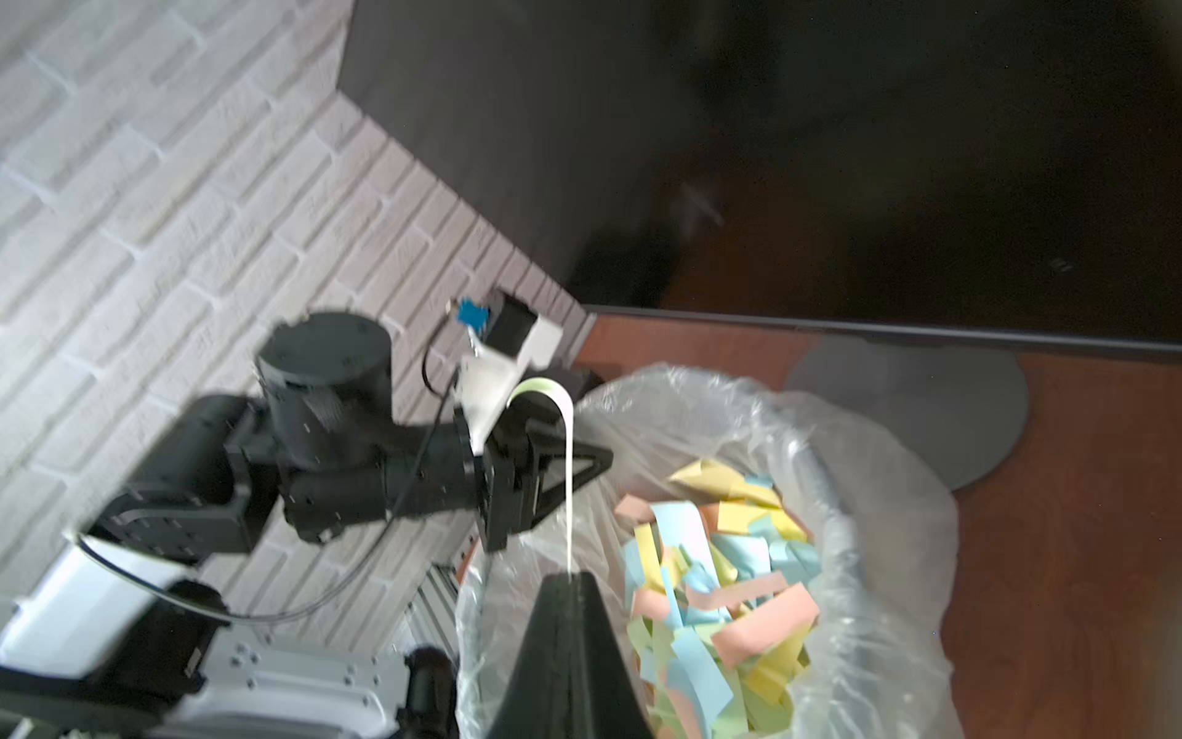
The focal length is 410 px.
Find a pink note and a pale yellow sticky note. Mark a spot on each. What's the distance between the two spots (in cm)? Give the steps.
Pink note: at (761, 586), depth: about 27.8 cm
Pale yellow sticky note: at (650, 563), depth: about 32.7 cm
Gap in the image plane: about 6.6 cm
Depth gap = 32.7 - 27.8 = 4.9 cm
Total distance = sqrt(gap in the image plane^2 + depth gap^2) = sqrt(6.6^2 + 4.9^2) = 8.2 cm
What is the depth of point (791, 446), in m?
0.187
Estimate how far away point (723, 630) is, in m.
0.271
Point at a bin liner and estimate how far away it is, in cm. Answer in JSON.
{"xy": [667, 417], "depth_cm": 29.0}
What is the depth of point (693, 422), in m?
0.280
